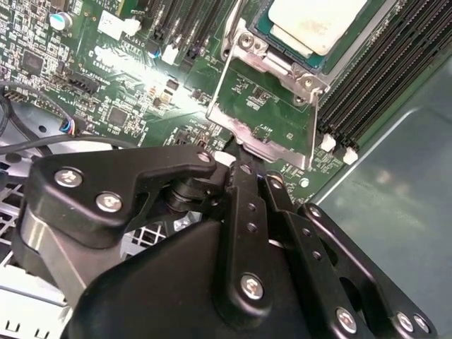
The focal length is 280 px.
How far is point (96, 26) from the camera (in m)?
0.16
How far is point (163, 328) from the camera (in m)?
0.05
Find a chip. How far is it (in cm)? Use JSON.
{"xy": [32, 63], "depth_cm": 17.2}
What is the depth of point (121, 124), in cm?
19.6
